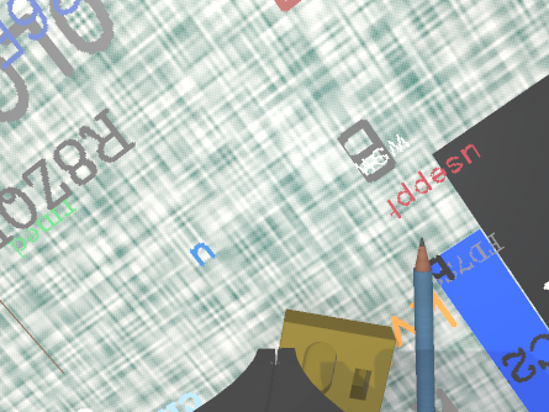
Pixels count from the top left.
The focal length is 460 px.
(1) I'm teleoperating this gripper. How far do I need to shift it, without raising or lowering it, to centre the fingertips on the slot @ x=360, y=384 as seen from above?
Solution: 2.2 in.
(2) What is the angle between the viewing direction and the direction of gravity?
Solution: 13°.
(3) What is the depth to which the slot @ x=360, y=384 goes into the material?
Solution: 0.4 in.
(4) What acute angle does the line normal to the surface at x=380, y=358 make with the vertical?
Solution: 0°.
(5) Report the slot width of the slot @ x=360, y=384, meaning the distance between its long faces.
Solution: 0.3 in.
